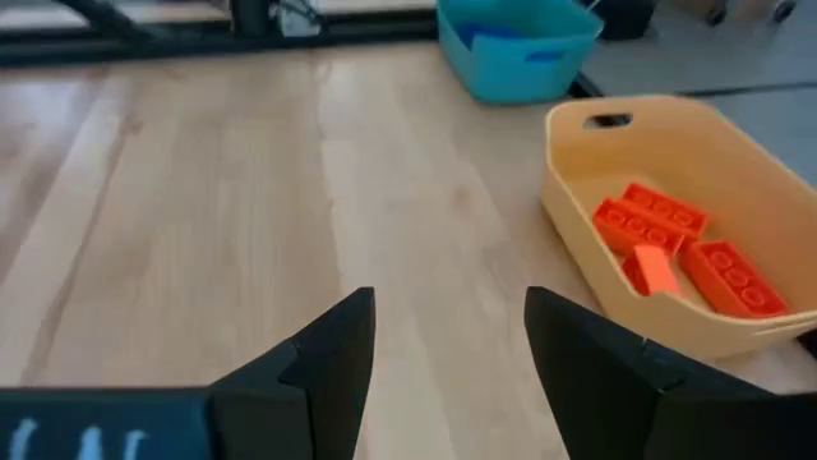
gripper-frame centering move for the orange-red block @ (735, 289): 21.0 centimeters right, then 7.9 centimeters down
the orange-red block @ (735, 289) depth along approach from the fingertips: 15.0 centimeters
